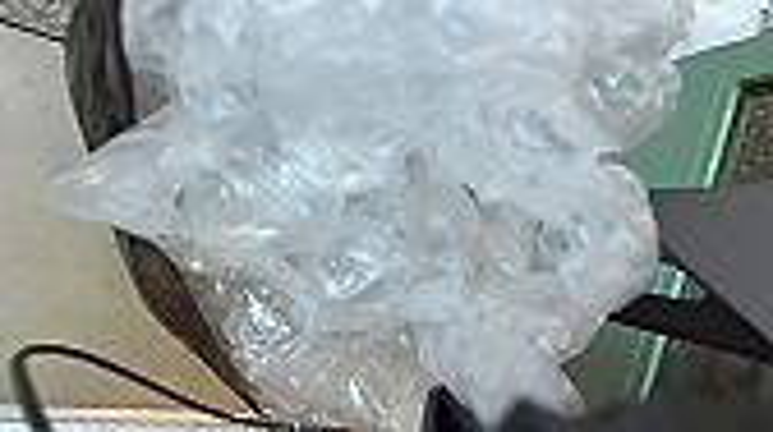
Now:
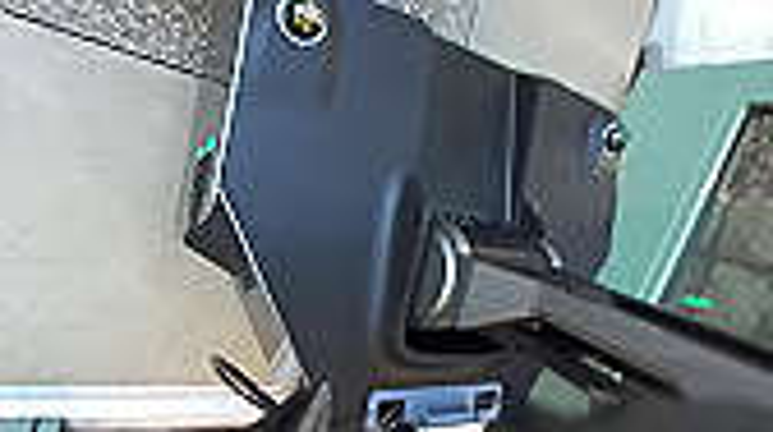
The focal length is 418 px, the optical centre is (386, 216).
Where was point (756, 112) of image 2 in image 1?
[749, 91]
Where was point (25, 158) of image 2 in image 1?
out of view
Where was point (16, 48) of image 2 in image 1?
out of view
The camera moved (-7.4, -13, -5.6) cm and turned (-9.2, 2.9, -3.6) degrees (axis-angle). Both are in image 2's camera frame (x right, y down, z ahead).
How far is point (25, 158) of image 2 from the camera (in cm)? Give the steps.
In image 1: out of view, so can't triangulate
Depth ≈ 58.6 cm
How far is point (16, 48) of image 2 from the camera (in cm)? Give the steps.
In image 1: out of view, so can't triangulate
Depth ≈ 55.9 cm
